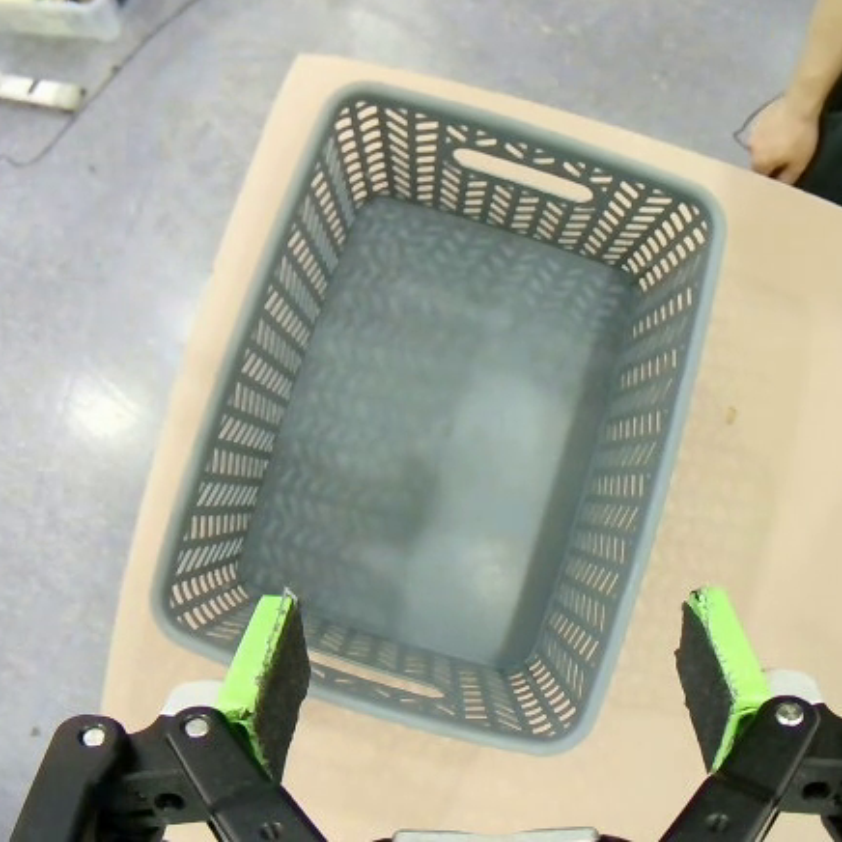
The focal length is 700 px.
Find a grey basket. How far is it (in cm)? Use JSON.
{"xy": [447, 416], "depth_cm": 45.2}
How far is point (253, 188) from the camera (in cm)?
46.8
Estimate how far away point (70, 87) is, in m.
1.35
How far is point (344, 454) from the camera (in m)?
0.44
